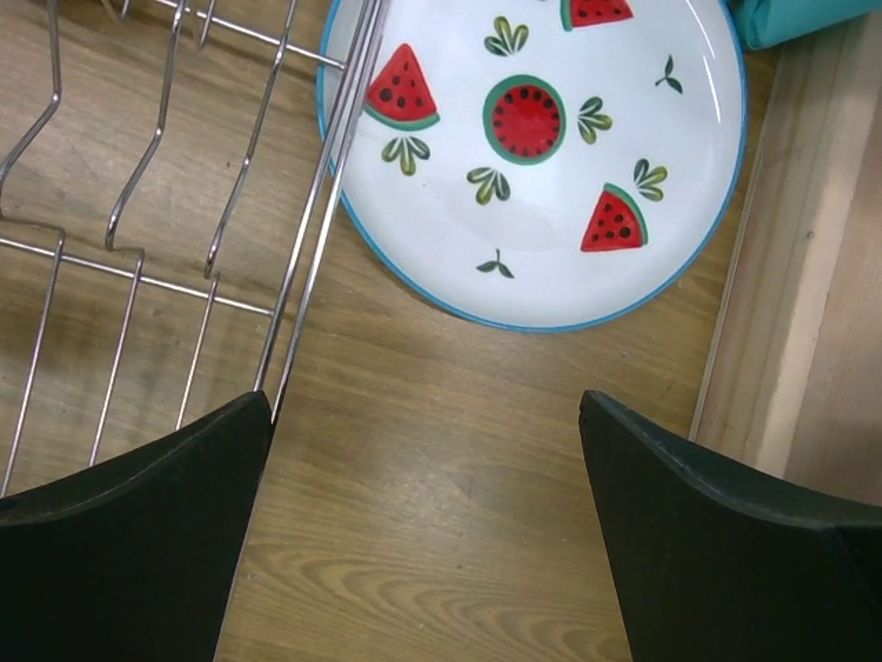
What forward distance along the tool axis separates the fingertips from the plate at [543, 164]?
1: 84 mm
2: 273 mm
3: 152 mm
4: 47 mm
3

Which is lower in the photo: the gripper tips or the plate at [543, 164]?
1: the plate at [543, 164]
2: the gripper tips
2

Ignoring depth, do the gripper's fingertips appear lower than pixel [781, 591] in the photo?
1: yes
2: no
2

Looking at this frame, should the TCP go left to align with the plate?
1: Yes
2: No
2

